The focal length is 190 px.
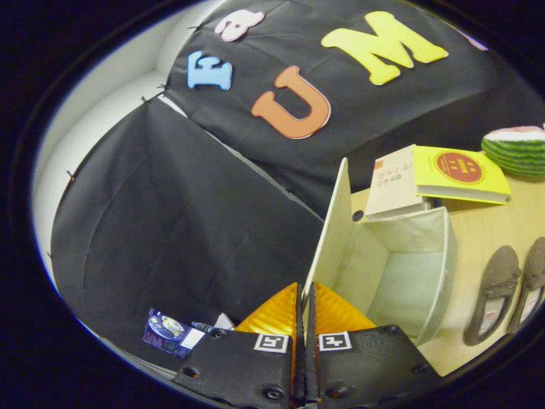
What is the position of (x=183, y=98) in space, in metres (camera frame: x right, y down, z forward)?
(-0.614, -0.773, 0.908)

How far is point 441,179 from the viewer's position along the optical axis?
27.9 centimetres

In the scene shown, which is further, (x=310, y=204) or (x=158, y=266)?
(x=310, y=204)

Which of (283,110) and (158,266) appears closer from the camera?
(283,110)

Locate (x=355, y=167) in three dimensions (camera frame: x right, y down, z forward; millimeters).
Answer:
(353, -189, 733)

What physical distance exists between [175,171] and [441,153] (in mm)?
1119

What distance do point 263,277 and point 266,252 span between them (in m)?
0.168

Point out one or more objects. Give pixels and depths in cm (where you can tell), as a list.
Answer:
- blue packet (167, 330)
- pale storage box (439, 267)
- wooden table (502, 224)
- yellow book (459, 173): 25.9 cm
- green striped watermelon cushion (519, 150)
- beige book (394, 190): 42.1 cm

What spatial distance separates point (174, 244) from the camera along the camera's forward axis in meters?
0.862

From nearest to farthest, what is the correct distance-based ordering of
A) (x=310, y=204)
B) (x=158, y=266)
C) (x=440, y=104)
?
1. (x=440, y=104)
2. (x=158, y=266)
3. (x=310, y=204)

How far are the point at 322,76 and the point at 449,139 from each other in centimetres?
52.2

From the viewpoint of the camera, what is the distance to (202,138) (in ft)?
3.084

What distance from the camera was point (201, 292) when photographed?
34.34 inches

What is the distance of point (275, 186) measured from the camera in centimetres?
103.3

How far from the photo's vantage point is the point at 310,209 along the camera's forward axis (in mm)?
1110

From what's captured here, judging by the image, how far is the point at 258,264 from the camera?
3.186 ft

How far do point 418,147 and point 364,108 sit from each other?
0.265 meters

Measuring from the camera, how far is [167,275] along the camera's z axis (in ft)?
2.710
